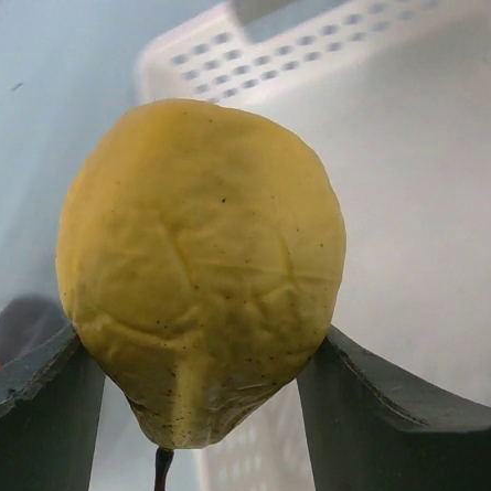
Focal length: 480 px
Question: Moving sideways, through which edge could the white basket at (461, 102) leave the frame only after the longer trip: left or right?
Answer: left

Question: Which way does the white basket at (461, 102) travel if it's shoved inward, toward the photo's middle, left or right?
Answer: left

